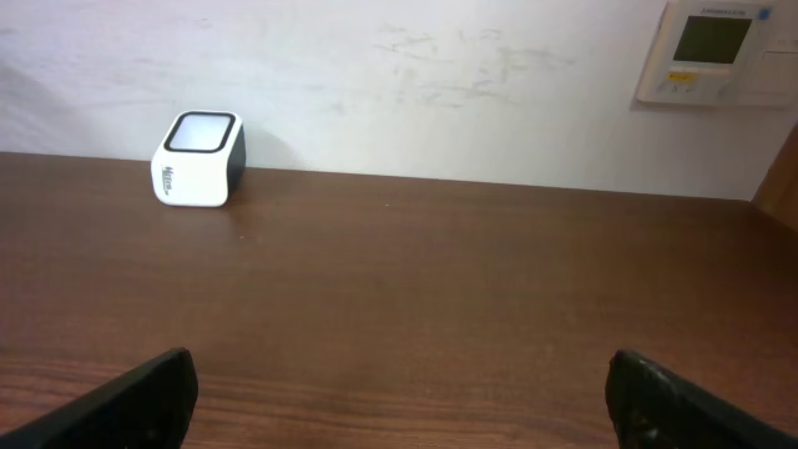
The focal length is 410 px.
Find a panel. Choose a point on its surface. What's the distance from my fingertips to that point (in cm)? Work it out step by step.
Where the fingertips would meet: pixel (394, 371), depth ~ 9.5 cm
Panel: pixel (713, 50), depth ~ 49.5 cm
Forward = object depth - fingertip depth = 49.5 - 9.5 = 40.0 cm
Right of the fingertips ~ 39.4 cm
Down from the fingertips ~ -24.8 cm
Total distance = sqrt(forward**2 + right**2 + down**2) = sqrt(40.0**2 + 39.4**2 + (-24.8)**2) = 61.4 cm
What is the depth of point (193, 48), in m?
0.548
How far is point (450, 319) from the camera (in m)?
0.361
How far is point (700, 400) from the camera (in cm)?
6.8
